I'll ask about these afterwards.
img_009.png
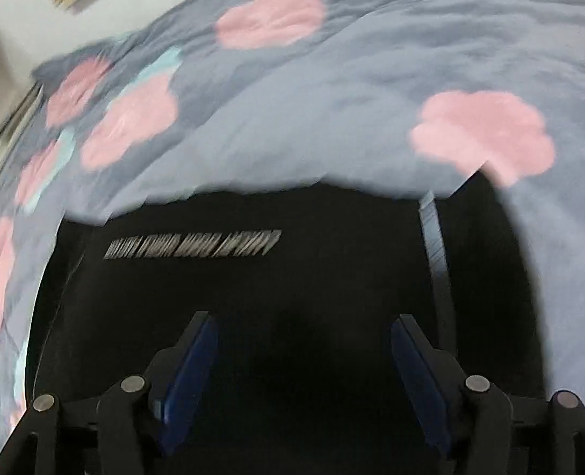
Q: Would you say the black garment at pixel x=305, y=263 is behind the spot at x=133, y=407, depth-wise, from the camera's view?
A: yes
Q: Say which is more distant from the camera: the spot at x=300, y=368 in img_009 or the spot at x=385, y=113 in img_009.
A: The farther one is the spot at x=385, y=113 in img_009.
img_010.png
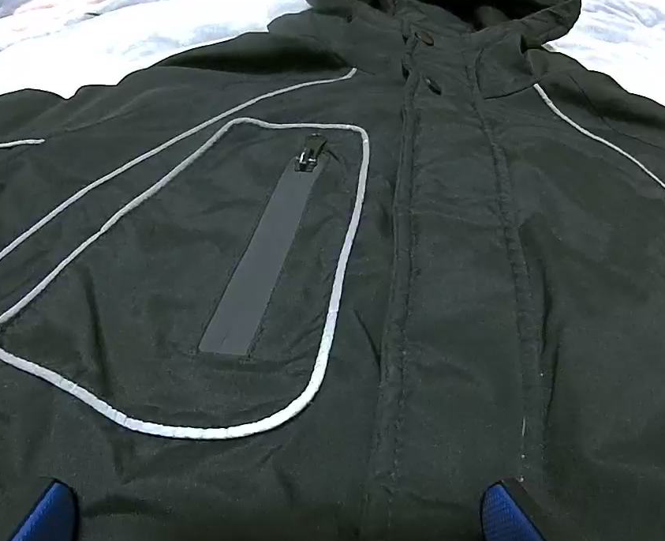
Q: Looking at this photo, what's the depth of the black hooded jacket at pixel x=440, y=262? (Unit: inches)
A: Somewhere near 6.0 inches.
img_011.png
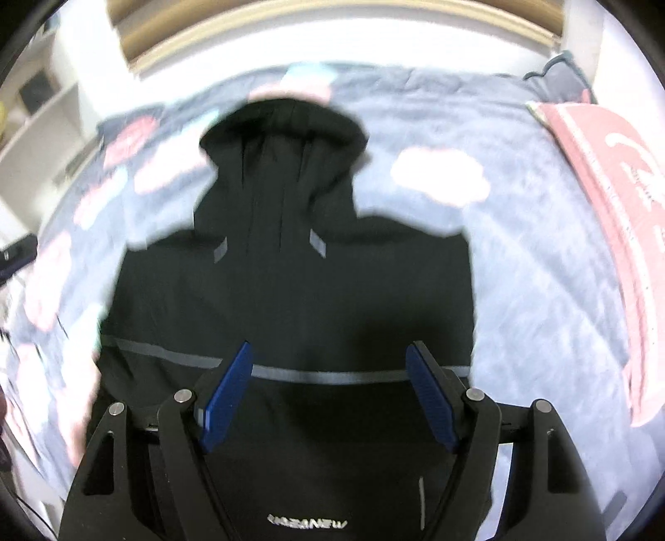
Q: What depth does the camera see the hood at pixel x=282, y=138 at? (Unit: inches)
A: Roughly 14.5 inches from the viewpoint.
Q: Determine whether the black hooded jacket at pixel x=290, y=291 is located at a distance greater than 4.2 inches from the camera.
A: yes
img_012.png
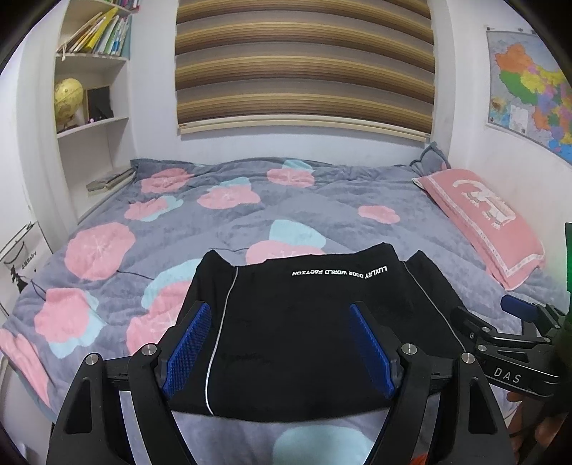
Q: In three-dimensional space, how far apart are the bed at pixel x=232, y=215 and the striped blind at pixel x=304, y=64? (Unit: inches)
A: About 30.1 inches.
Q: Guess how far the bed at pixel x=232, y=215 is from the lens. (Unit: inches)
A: I'd say 26.9 inches.
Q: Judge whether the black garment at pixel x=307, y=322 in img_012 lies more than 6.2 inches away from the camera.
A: yes
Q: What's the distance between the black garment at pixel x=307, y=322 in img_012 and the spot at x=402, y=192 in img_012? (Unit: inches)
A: Estimated: 32.2 inches.
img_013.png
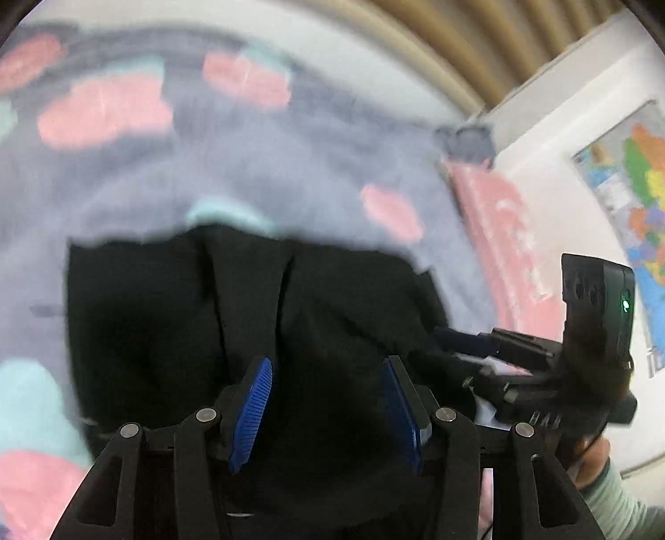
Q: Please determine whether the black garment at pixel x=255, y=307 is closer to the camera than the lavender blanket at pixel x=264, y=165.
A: yes
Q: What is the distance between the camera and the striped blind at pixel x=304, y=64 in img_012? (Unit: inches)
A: Around 29.7 inches.
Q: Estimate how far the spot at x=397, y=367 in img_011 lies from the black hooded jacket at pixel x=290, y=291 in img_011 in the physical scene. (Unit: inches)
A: About 5.0 inches.
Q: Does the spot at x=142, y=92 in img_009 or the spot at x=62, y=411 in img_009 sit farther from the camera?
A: The spot at x=142, y=92 in img_009 is farther.
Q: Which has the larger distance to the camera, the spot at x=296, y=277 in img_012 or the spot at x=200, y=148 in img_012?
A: The spot at x=200, y=148 in img_012 is further away.
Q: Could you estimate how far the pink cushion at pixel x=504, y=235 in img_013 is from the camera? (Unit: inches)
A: 26.5 inches from the camera.
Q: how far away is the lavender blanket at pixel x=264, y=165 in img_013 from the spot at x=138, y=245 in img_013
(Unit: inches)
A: Approximately 9.3 inches.
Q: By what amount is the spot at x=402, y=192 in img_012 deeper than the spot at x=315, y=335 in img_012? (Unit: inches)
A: The spot at x=402, y=192 in img_012 is farther by 22.8 inches.
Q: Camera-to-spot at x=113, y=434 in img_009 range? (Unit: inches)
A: The depth is 2.2 inches.
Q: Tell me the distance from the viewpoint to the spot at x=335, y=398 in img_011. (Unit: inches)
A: About 8.0 inches.
